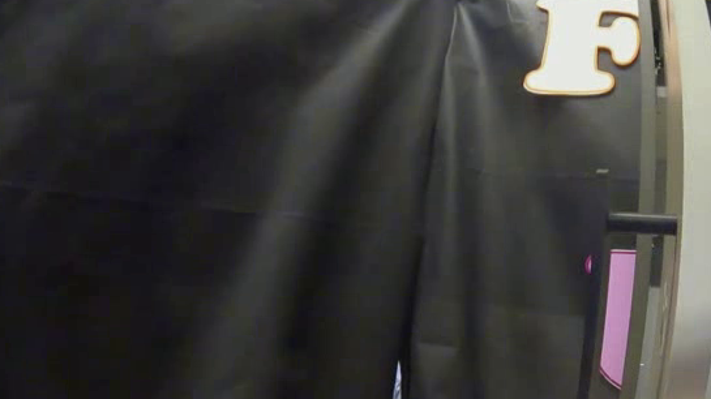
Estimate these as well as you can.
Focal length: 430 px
how much deeper in the frame is the spot at x=425, y=290 than the spot at x=171, y=344
Answer in centimeters. Use a full sentence.
The distance from the camera to the spot at x=425, y=290 exceeds that to the spot at x=171, y=344 by 32.9 cm.

How far is the spot at x=495, y=296 from where the picture was taken, in centimeters? Use a full sentence.
The camera is separated from the spot at x=495, y=296 by 69.4 cm.

What's the range from the camera to the spot at x=655, y=72, in centimeters? Use a full sentence.
The spot at x=655, y=72 sits 31.5 cm from the camera.

How much is the distance from the spot at x=501, y=136 to the spot at x=651, y=181, in centimeters? Use a full sentence.
The distance separating the spot at x=501, y=136 and the spot at x=651, y=181 is roughly 47.7 cm.

At what distance from the camera does the spot at x=389, y=1 appear, in centimeters? Use a full sentence.
The spot at x=389, y=1 has a depth from the camera of 68.8 cm.

